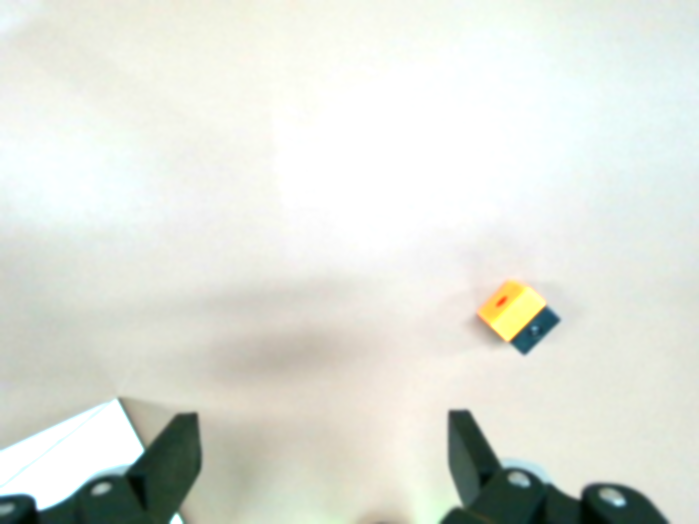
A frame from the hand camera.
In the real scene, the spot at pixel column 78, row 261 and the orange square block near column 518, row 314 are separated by 658 mm, point to point.
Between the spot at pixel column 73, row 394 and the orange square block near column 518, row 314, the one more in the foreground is the orange square block near column 518, row 314.
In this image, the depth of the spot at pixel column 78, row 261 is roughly 650 mm.
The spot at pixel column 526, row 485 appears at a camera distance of 101 mm.
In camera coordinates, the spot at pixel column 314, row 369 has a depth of 664 mm.
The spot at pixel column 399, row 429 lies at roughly 675 mm from the camera.
